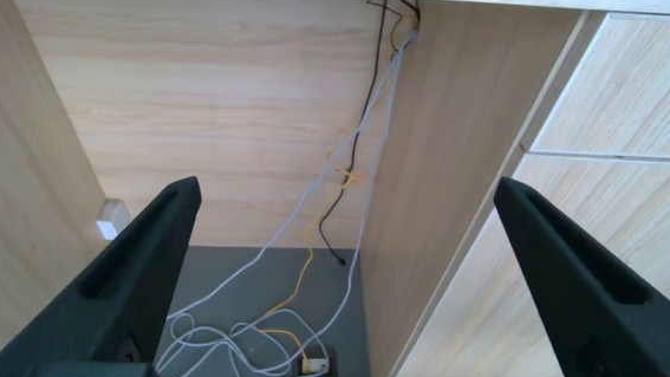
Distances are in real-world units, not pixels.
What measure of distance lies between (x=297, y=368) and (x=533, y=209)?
101.5cm

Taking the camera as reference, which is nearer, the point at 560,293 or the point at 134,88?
the point at 560,293

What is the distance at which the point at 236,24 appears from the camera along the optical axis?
2.554ft

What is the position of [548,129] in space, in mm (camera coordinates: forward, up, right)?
(338, 47, 174)

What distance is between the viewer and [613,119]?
331 mm

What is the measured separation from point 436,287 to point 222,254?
0.777m

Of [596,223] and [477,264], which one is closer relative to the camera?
[596,223]

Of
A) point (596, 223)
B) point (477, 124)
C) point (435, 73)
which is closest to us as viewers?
point (596, 223)

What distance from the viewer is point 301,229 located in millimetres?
1180

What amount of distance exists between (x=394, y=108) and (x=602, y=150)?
55.5cm

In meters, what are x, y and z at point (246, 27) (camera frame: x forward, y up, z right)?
(0.782, 0.305, -0.169)

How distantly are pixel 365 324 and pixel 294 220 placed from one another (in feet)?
1.143

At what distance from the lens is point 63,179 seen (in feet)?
2.854

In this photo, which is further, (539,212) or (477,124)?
(477,124)

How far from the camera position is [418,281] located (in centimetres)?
67.9

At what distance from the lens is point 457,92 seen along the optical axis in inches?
22.04

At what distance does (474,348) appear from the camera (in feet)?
2.239

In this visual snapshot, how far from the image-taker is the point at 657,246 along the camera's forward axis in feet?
1.508

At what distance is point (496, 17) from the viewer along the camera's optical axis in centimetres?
46.9

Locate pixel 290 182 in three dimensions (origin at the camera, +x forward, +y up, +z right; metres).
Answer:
(1.053, 0.011, -0.116)

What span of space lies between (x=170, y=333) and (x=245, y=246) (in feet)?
1.052

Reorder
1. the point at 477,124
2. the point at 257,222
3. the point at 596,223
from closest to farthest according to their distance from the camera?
the point at 596,223
the point at 477,124
the point at 257,222

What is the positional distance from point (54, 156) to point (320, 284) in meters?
0.723
